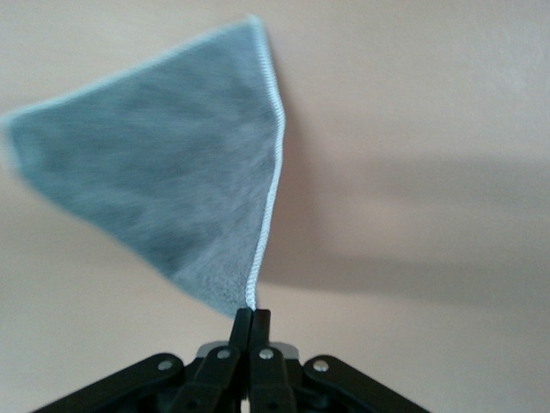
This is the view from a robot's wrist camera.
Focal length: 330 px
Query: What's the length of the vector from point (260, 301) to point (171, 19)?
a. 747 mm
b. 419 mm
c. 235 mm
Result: c
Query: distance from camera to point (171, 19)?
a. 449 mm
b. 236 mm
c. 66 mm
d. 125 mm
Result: b
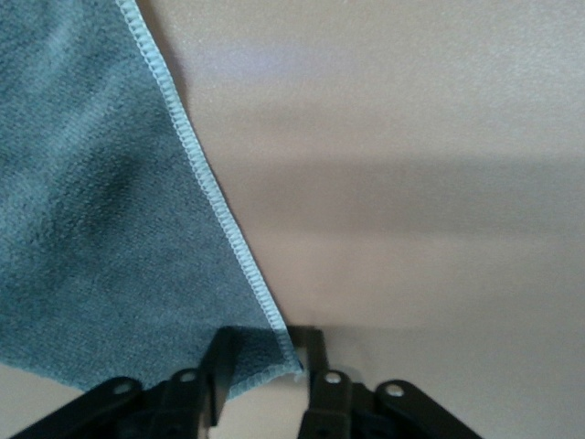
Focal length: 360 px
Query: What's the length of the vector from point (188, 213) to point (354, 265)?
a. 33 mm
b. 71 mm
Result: b
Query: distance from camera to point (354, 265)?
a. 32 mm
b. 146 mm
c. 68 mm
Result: b
